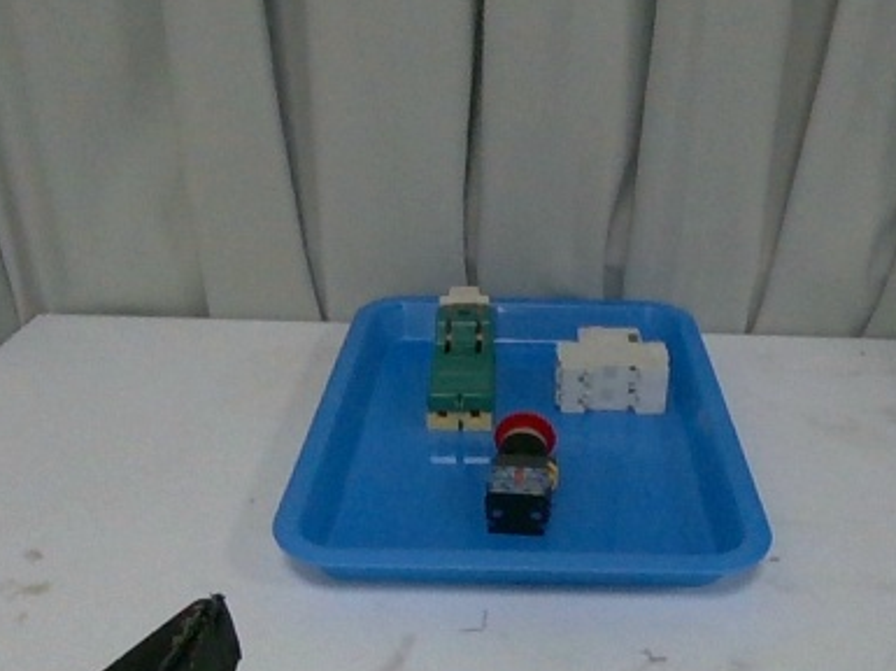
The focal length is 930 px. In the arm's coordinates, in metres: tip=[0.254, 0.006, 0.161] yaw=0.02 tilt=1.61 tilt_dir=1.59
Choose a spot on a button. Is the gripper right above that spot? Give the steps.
Button: pixel (522, 474)
Spot straight below the gripper: below the picture
Gap right in the picture ≈ 0.003 m
Gap up in the picture ≈ 0.368 m
Picture right, in the arm's axes = (cos(yaw), sin(yaw)) = (cos(0.02), sin(0.02)) = (1.000, 0.020)
Picture up, in the arm's axes = (-sin(yaw), cos(yaw)) = (-0.020, 1.000)
Move = gap right × picture right + gap up × picture up = 0.003 × (1.000, 0.020) + 0.368 × (-0.020, 1.000) = (-0.004, 0.368) m
Target = tip + move = (0.254, 0.006) + (-0.004, 0.368) = (0.250, 0.374) m
Distance to move = √((-0.004)² + 0.368²) = 0.368 m
Lined up (within 0.02 m)? 0.368 ≥ 0.02, so no
